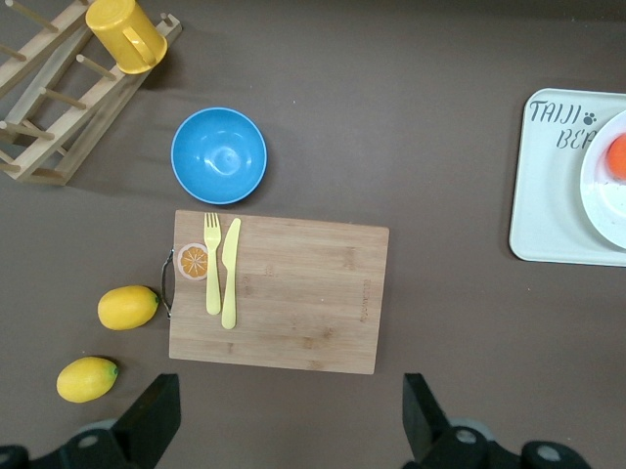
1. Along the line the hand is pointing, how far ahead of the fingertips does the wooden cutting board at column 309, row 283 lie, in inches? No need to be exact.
17 in
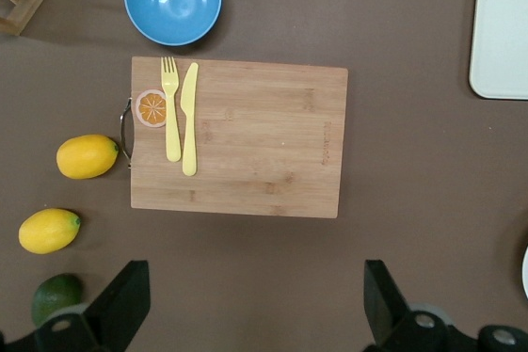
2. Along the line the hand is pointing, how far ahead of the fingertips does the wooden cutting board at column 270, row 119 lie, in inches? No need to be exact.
16 in
